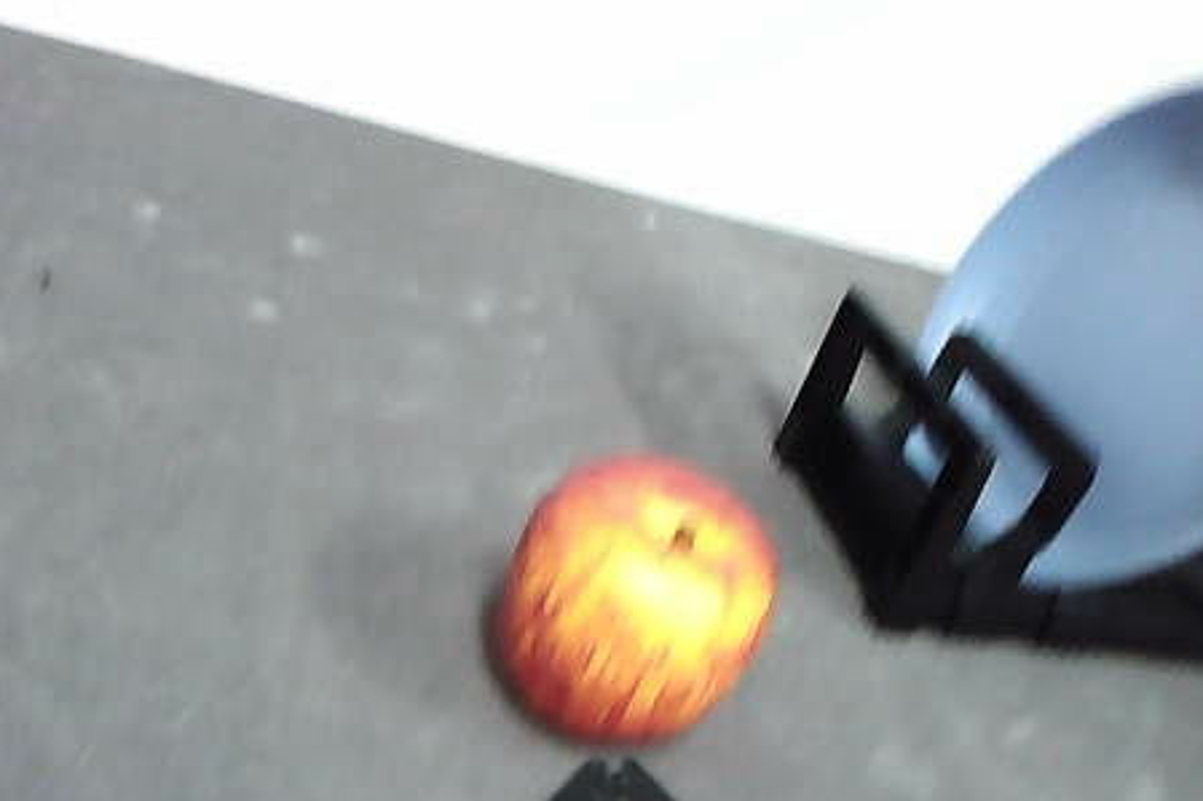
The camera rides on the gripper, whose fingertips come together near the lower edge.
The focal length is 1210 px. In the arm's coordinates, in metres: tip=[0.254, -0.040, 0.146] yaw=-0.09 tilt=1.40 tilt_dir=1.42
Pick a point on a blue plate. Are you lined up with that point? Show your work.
Blue plate: pixel (1180, 314)
Spot straight below the gripper: below the image
Gap right in the image ≈ 0.229 m
Gap up in the image ≈ 0.346 m
Image right, in the arm's axes = (cos(yaw), sin(yaw)) = (cos(-0.09), sin(-0.09)) = (0.996, -0.090)
Image up, in the arm's axes = (-sin(yaw), cos(yaw)) = (0.090, 0.996)
Move = gap right × image right + gap up × image up = 0.229 × (0.996, -0.090) + 0.346 × (0.090, 0.996) = (0.259, 0.324) m
Target = tip + move = (0.254, -0.040) + (0.259, 0.324) = (0.513, 0.284) m
Length of the move = √(0.259² + 0.324²) = 0.415 m
Lined up (within 0.02 m)? 0.415 ≥ 0.02, so no
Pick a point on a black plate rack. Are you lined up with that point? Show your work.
Black plate rack: pixel (939, 486)
Spot straight below the gripper: below the image
Gap right in the image ≈ 0.141 m
Gap up in the image ≈ 0.268 m
Image right, in the arm's axes = (cos(yaw), sin(yaw)) = (cos(-0.09), sin(-0.09)) = (0.996, -0.090)
Image up, in the arm's axes = (-sin(yaw), cos(yaw)) = (0.090, 0.996)
Move = gap right × image right + gap up × image up = 0.141 × (0.996, -0.090) + 0.268 × (0.090, 0.996) = (0.165, 0.254) m
Target = tip + move = (0.254, -0.040) + (0.165, 0.254) = (0.419, 0.214) m
Length of the move = √(0.165² + 0.254²) = 0.303 m
Lined up (within 0.02 m)? 0.303 ≥ 0.02, so no
